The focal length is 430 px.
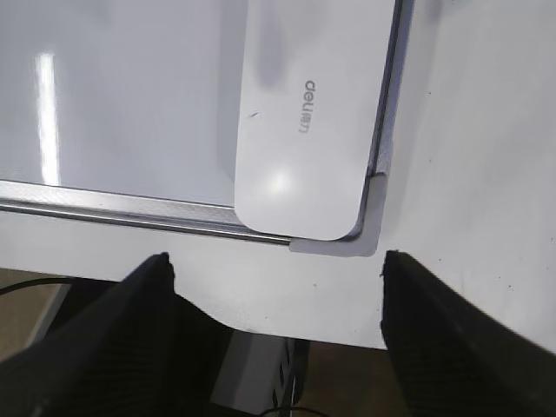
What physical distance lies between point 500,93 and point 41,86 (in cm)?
24.7

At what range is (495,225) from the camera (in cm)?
24.0

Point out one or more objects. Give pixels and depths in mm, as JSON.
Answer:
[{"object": "eraser", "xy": [308, 114], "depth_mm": 195}]

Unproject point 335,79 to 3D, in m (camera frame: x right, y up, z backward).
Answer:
(0.025, 0.050, -0.191)

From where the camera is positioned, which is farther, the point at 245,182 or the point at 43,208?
the point at 43,208

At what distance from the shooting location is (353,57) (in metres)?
0.188

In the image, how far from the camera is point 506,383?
65mm

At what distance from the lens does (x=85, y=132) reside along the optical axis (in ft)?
0.804

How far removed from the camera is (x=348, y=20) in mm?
186

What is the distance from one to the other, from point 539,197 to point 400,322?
17.2 centimetres

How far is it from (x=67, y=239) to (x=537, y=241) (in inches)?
11.02

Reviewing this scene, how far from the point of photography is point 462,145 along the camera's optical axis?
0.230 meters

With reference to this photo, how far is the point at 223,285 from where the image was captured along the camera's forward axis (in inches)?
10.66

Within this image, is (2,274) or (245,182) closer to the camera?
(245,182)

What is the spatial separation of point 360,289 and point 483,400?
19.4 centimetres

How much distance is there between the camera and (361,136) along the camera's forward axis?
195mm

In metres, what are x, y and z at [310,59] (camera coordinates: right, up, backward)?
(0.014, 0.059, -0.191)

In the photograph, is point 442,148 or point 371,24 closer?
point 371,24
